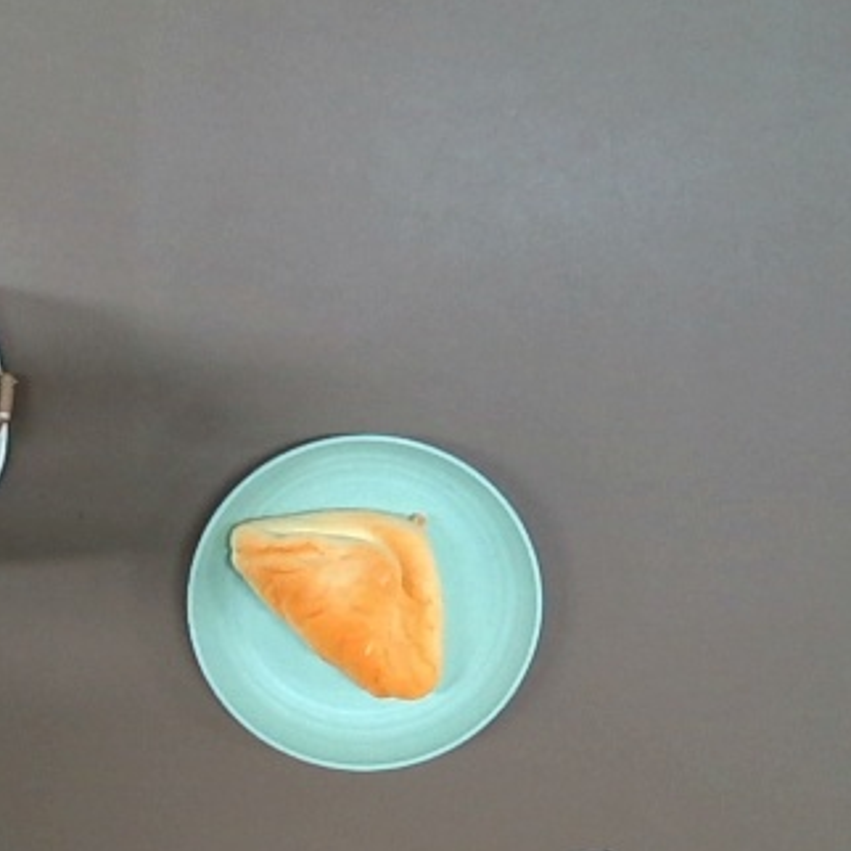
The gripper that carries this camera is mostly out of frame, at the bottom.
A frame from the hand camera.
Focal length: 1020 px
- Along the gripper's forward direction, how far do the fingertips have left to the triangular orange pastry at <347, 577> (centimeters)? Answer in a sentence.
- The approach-axis offset between the TCP and the triangular orange pastry at <347, 577> is 39.2 centimeters.
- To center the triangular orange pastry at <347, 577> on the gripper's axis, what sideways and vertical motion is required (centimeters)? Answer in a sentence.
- To center the triangular orange pastry at <347, 577> on the tool axis, the gripper moves 1.2 centimeters to the right and 3.9 centimeters down.
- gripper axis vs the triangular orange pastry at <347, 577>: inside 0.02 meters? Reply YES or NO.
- NO
